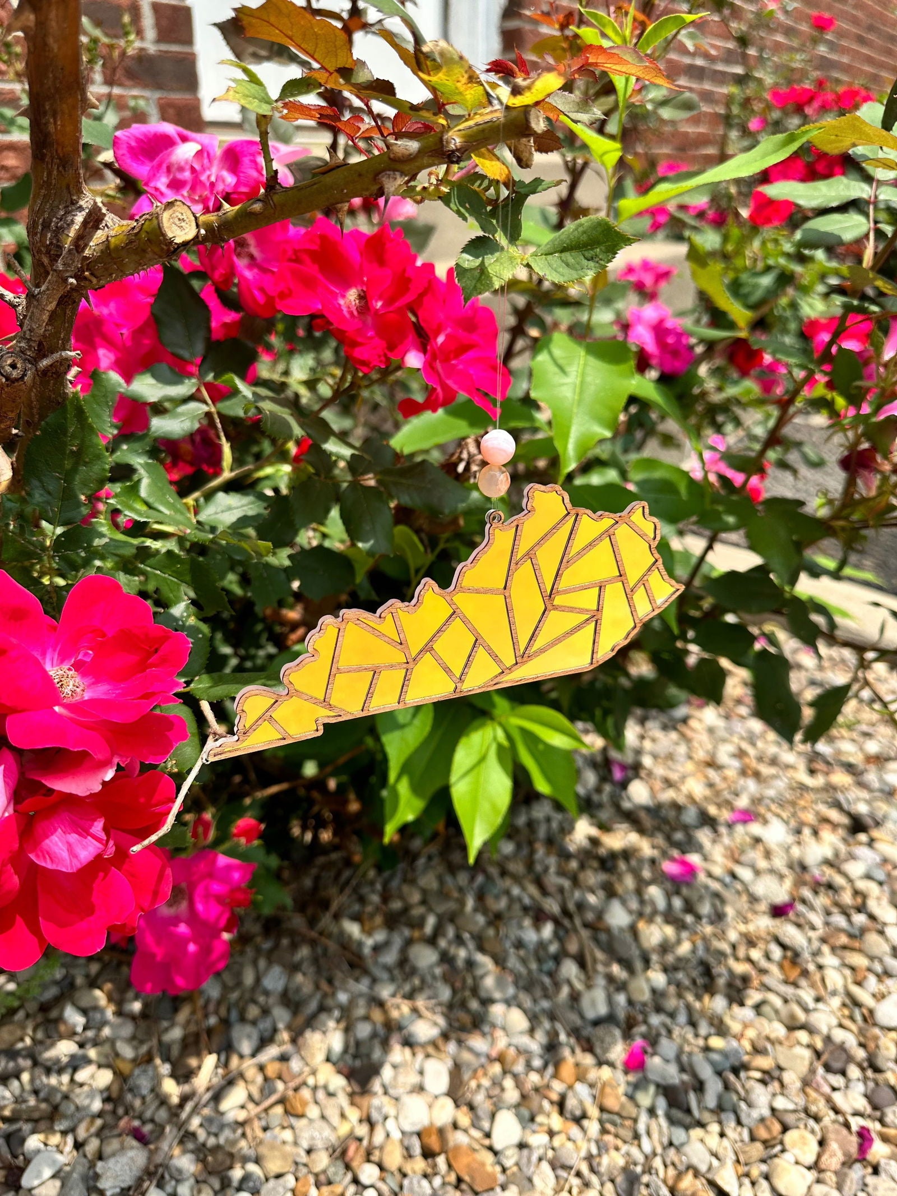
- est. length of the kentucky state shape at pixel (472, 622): 14 centimeters
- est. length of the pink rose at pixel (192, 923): 6 centimeters
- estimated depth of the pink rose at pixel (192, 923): 44 centimeters
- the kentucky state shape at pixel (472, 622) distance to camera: 33 centimeters
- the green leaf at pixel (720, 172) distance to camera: 42 centimeters
